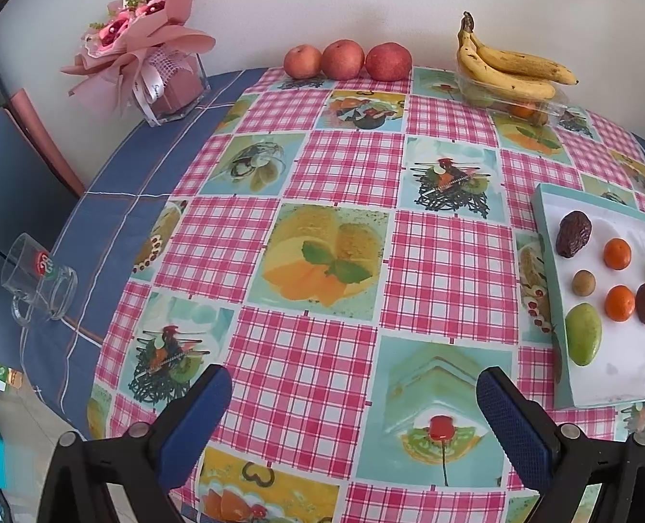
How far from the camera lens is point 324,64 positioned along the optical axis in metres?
0.43

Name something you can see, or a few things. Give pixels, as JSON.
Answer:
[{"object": "glass mug", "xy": [39, 281]}, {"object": "pink bouquet", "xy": [147, 53]}, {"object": "tray", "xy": [602, 375]}]

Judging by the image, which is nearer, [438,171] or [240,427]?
[240,427]

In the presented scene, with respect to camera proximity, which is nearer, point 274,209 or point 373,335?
point 373,335

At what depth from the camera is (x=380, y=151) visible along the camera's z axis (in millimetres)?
335

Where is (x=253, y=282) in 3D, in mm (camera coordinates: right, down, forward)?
(-65, 19, 272)

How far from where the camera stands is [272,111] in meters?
0.42

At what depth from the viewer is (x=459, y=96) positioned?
1.285 ft

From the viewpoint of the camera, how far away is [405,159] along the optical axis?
32.3cm

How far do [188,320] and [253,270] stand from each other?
0.08 metres

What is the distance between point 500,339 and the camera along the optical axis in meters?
0.21

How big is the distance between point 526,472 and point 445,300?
0.19m

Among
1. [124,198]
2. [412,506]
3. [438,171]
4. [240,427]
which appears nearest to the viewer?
[412,506]

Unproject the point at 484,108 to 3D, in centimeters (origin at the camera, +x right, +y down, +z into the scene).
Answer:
(24.3, -24.4, 36.4)

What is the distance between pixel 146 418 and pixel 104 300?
0.544 feet

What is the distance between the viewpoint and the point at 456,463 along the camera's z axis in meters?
0.16

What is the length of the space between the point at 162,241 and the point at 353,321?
0.814ft

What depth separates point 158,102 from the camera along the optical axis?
44.0cm
